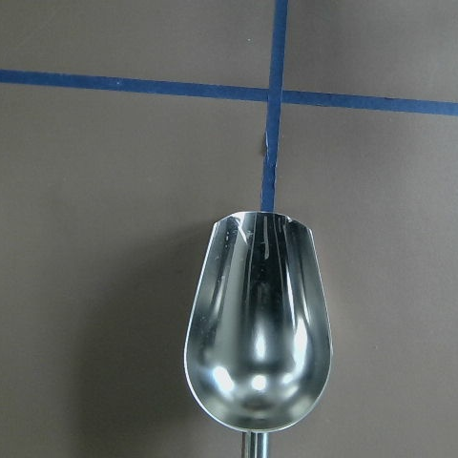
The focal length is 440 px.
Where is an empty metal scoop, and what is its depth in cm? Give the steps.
Position in the image: (259, 335)
Endpoints: (258, 212), (258, 432)
Size in the image = 432 - 212 = 220 px
Physical size ≈ 15.1 cm
Distance from the camera = focal length × physical size / size in the image = 440 × 15.1 / 220 = 30.2 cm
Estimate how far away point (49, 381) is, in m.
0.32
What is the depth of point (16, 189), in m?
0.33
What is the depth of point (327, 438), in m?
0.33
